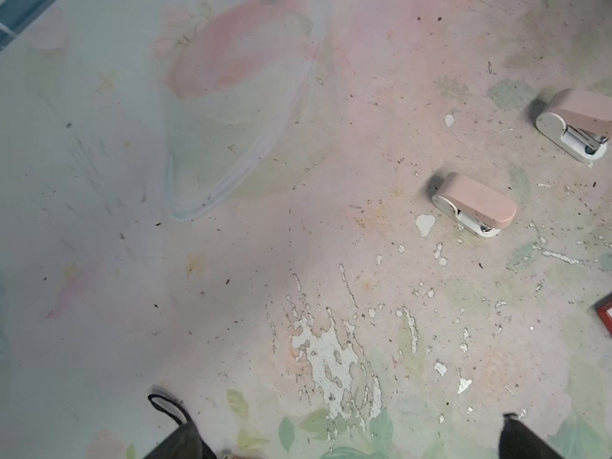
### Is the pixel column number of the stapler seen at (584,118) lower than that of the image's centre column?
no

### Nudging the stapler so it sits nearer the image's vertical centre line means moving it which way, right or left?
left

